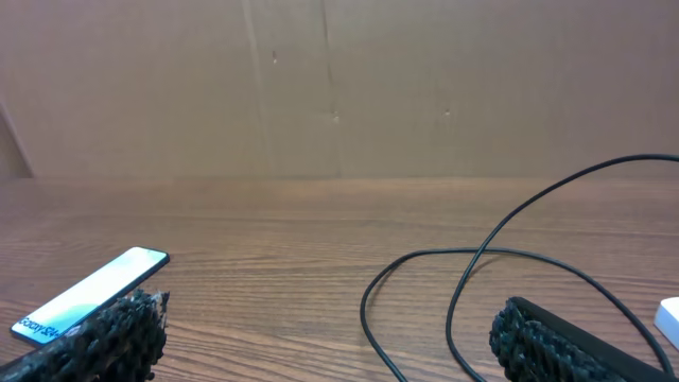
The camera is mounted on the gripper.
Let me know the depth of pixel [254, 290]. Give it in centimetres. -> ~39.2 centimetres
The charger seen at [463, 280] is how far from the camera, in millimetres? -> ~360 millimetres
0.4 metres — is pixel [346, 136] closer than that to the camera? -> nope
